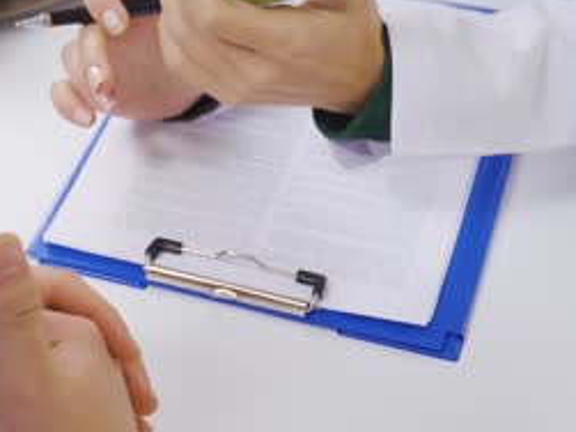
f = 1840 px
Give me a length estimate for the clipboard clip located at [232, 288].
3.6 inches
Checking: how far is the white paper document located at [271, 205] from my camera right now?
38.2 inches
